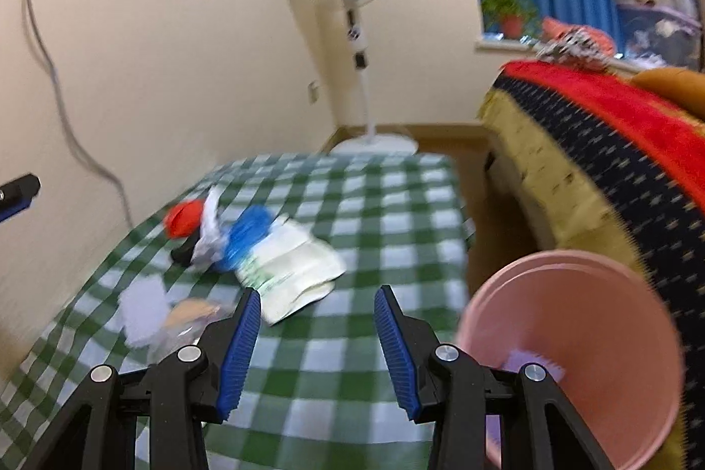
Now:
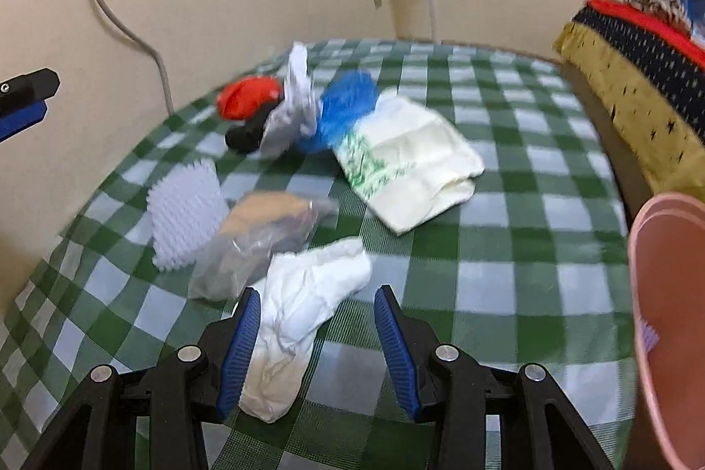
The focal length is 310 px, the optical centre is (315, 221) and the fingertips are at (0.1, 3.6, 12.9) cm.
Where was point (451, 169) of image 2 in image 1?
[314, 276]
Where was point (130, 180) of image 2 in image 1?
[105, 284]
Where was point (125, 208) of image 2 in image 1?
[103, 305]
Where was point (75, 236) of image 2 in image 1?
[68, 322]
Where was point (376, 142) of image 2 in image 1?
[265, 261]
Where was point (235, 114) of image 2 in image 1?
[178, 233]
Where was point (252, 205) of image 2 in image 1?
[184, 307]
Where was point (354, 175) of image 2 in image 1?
[250, 285]
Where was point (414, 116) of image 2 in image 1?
[293, 238]
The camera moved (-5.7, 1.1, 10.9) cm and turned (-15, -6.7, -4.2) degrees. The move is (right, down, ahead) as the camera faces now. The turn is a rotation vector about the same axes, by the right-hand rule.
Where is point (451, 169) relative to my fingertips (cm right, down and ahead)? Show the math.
Same point in image 1: (314, 276)
Lens distortion: too large to triangulate
Depth by eye: about 19.0 cm
Right of the camera: about 9.0 cm
Down from the camera: about -3.5 cm
Offset = (right, down, depth) - fingertips = (9.0, -3.5, 19.0) - (0.1, 3.6, 12.9) = (8.9, -7.1, 6.1) cm
Would closing now pinch that exact spot? no
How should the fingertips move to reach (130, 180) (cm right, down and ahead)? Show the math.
Same point in image 1: (105, 284)
Lens distortion: too large to triangulate
Depth by eye: about 26.2 cm
Right of the camera: about -18.0 cm
Down from the camera: about -4.0 cm
Offset = (right, down, depth) - fingertips = (-18.0, -4.0, 26.2) - (0.1, 3.6, 12.9) = (-18.1, -7.6, 13.3) cm
Would closing now pinch that exact spot? no
